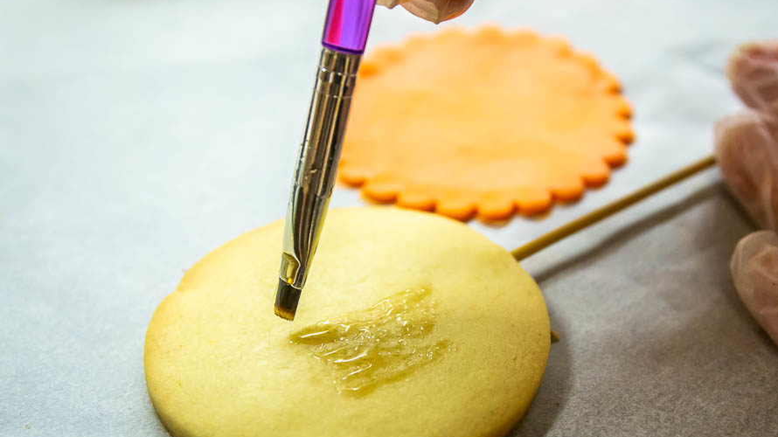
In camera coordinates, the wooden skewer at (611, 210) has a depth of 0.221 m.
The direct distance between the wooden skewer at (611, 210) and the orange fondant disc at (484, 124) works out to 0.046 m.
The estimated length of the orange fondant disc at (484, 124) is 0.068 m.
